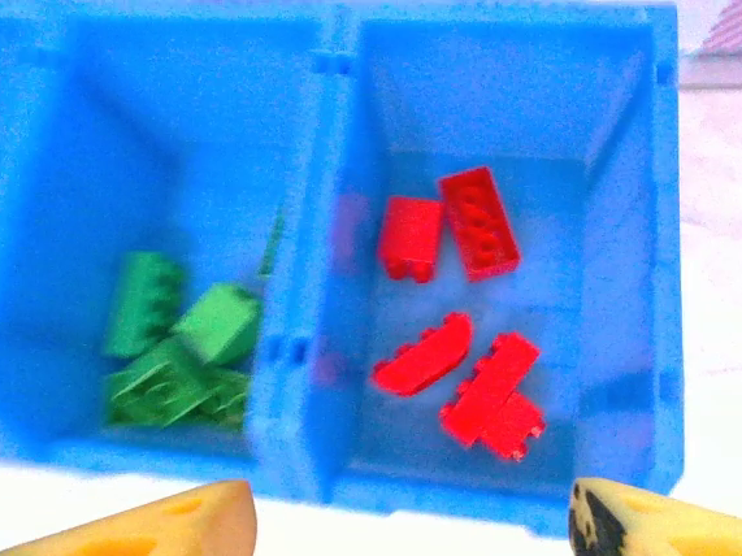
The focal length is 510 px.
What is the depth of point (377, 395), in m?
0.306
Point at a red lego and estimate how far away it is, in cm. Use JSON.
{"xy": [474, 208], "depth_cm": 30.6}
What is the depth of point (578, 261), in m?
0.312
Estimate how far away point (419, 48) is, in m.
0.249
